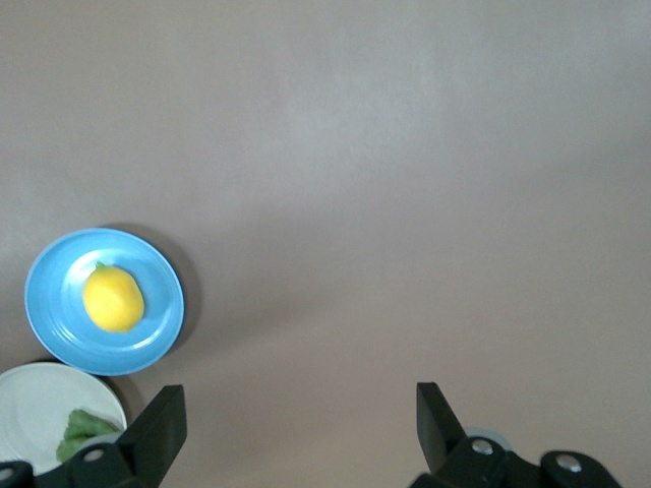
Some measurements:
how far sideways is the lemon from the tool tip
Left: 9.6 inches.
Robot, how far forward along the gripper's axis is the lemon from your fingertips?
12.0 inches.
